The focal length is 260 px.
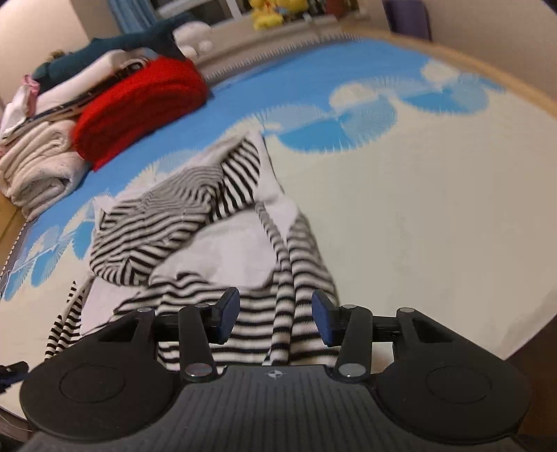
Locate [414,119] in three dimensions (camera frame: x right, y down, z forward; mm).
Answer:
(281, -231, 440)

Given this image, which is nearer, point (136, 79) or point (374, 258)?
point (374, 258)

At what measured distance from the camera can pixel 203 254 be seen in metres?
0.362

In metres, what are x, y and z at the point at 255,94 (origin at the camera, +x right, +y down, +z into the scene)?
(-0.071, -0.466, 0.786)

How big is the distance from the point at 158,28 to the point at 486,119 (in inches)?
45.23

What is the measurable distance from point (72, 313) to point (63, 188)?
808 mm

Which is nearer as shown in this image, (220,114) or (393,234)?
(393,234)

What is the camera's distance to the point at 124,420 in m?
0.035

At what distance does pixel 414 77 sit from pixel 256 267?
2.247 feet

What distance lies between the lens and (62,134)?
772 mm

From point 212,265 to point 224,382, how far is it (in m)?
0.304

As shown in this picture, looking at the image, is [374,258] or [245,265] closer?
[374,258]

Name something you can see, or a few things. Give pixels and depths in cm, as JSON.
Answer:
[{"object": "folded red blanket", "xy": [139, 104], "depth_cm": 77.8}]

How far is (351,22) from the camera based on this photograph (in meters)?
1.082

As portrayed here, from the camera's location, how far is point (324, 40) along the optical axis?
1.128 metres

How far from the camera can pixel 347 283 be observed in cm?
28.2

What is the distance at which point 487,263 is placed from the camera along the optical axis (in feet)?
0.755

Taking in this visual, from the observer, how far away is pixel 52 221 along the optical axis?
0.772 meters
